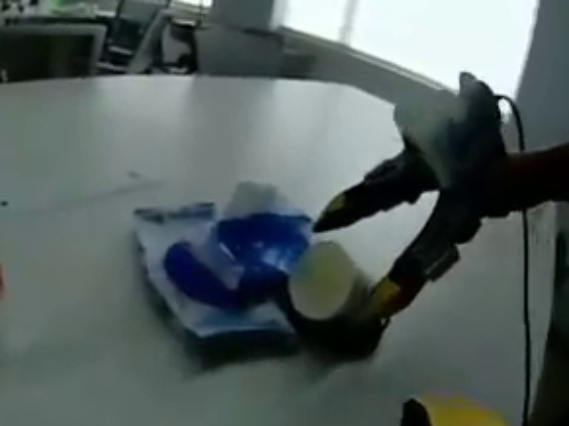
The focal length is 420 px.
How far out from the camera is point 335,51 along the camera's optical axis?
2419 millimetres

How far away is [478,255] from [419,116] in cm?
34.3

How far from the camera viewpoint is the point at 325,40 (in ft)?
8.146

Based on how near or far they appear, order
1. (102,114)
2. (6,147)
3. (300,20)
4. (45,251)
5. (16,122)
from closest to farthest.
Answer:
(45,251) < (6,147) < (16,122) < (102,114) < (300,20)

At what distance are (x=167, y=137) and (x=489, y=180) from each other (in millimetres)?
508

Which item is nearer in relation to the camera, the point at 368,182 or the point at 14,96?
the point at 368,182

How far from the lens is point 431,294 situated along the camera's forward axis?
461 mm

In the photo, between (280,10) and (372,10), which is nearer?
(372,10)

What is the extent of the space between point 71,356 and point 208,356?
0.109 metres

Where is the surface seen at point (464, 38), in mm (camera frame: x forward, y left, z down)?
(1957, -1020, -912)

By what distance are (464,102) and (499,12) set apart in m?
2.043

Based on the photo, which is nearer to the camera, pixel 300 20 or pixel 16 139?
pixel 16 139

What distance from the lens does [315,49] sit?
2.495m

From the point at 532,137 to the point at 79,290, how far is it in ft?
6.981

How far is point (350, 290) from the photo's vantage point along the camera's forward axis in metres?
0.359

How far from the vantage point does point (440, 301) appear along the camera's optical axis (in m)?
0.453

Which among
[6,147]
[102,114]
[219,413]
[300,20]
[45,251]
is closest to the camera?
[219,413]

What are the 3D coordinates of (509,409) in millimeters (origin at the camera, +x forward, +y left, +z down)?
(333, -233, 187)

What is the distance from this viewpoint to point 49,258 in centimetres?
35.3

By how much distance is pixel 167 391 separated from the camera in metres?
0.277

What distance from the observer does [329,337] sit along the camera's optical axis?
1.210 ft

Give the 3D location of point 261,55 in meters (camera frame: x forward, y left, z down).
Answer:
(1.723, 0.082, -0.684)

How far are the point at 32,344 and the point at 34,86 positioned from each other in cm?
71.0
